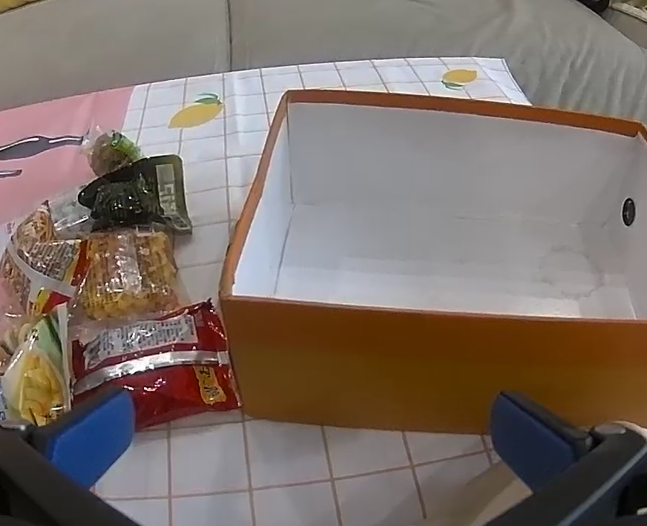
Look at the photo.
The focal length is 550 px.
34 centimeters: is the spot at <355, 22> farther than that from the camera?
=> Yes.
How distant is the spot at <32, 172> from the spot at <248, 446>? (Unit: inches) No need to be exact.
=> 16
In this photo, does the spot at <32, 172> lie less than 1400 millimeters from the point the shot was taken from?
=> Yes.
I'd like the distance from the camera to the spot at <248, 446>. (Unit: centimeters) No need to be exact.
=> 34
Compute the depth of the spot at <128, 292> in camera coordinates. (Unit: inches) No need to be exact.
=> 15
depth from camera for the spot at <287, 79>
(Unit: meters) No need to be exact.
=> 0.68
